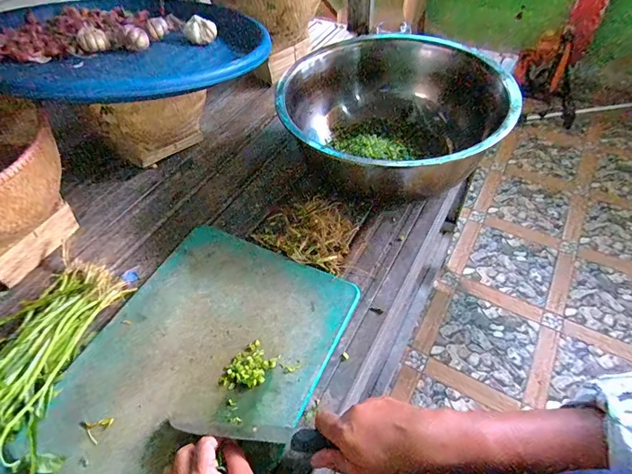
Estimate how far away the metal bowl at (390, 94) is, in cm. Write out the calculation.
Opposite edges: (275, 111), (521, 111)
True size ≈ 42.8 cm
Size in pixels = 521 - 275 = 246 px
Focal length ≈ 370 px
Distance = focal length * true size / size in pixels = 370 * 42.8 / 246 = 64.4 cm
